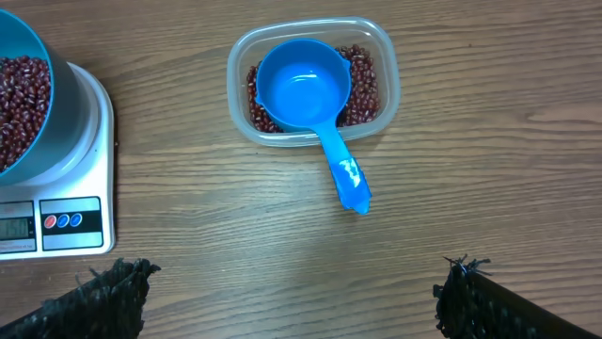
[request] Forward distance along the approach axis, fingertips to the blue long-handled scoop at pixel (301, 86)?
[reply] approximately 10.4 inches
